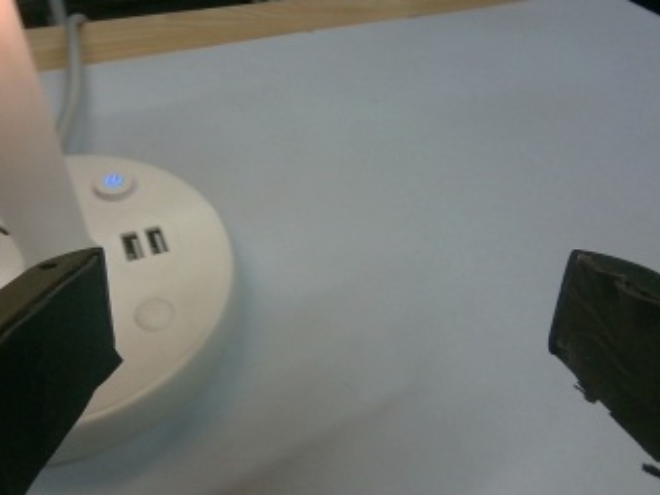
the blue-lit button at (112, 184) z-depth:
16.6 cm
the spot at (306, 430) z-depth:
15.6 cm
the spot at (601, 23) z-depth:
45.4 cm
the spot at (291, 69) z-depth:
30.3 cm
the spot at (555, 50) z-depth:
39.6 cm
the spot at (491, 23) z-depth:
41.0 cm
